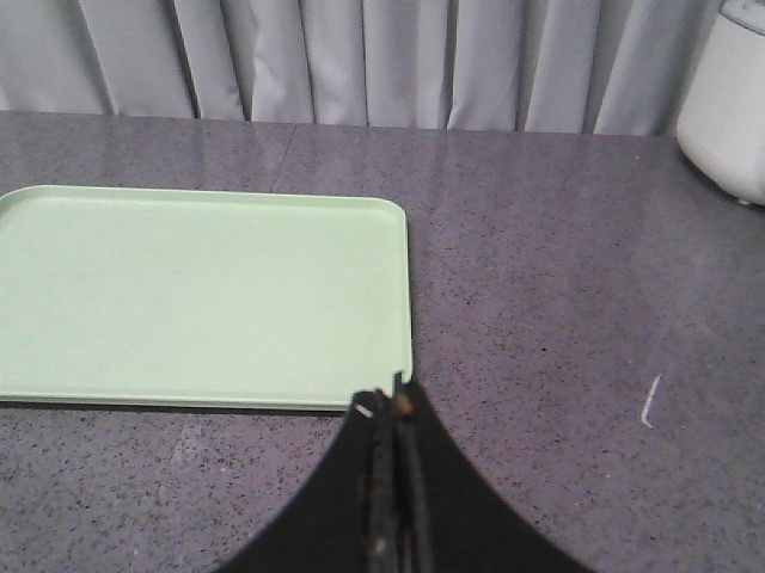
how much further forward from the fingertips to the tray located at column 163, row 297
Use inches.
12.5

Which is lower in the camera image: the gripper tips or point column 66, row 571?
point column 66, row 571

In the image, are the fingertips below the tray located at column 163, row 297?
yes

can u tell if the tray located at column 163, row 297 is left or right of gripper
left

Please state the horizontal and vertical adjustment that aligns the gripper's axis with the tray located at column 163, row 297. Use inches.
6.7 to the left, 4.1 down

